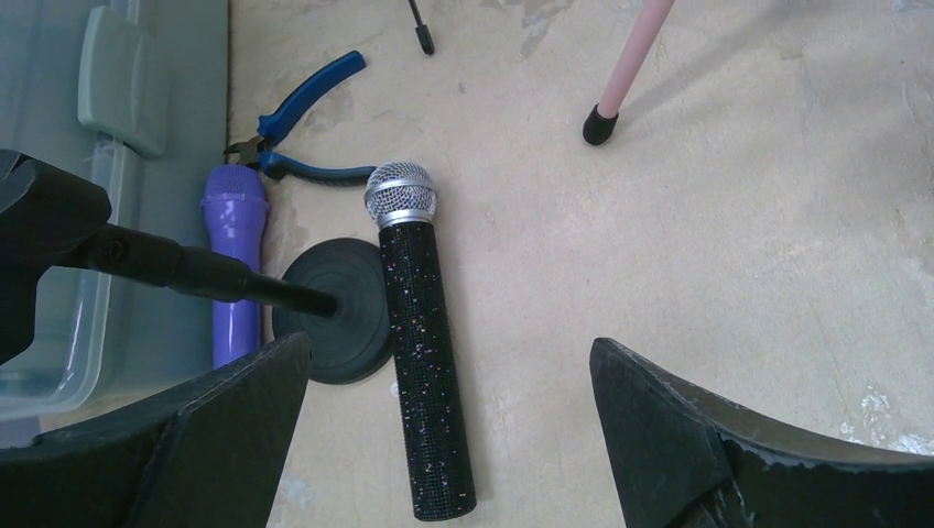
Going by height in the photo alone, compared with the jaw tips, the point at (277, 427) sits lower.
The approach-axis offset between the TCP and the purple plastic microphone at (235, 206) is 8 inches.
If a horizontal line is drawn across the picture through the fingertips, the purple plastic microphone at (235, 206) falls above it.
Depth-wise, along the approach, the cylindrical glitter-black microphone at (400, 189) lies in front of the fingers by 7 inches.
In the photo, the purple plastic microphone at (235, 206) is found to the left of the gripper.
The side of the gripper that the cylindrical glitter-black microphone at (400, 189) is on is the left.
